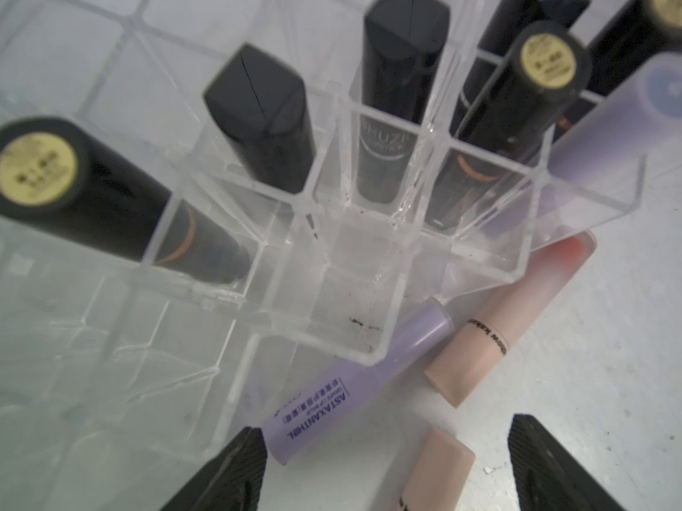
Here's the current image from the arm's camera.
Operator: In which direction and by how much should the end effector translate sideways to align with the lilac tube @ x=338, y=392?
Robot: left 1.2cm
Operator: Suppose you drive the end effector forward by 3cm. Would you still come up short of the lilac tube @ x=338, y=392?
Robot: nope
